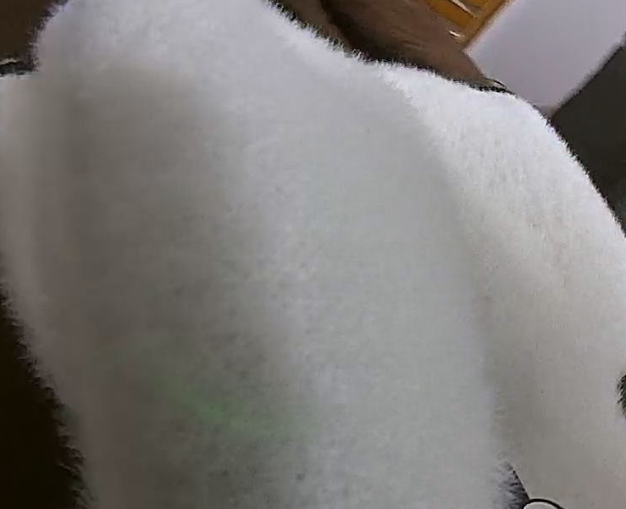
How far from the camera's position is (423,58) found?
64.9cm

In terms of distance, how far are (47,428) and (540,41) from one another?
1.964 meters

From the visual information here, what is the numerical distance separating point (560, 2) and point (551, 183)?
1792 mm

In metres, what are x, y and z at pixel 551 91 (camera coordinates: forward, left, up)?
(1.808, -0.922, 0.646)

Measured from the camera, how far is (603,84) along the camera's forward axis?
2.727ft

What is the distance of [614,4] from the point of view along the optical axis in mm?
1470

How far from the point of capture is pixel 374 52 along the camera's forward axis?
27.34 inches

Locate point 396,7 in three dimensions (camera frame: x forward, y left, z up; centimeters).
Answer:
(71.1, -12.3, 37.1)

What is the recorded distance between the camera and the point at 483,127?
8.59 inches

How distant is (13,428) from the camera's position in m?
0.263

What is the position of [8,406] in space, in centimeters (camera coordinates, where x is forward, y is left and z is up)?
(27.0, 18.6, -9.0)

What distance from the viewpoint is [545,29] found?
1660 millimetres

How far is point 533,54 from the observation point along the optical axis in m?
1.745

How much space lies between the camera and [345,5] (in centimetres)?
72.6
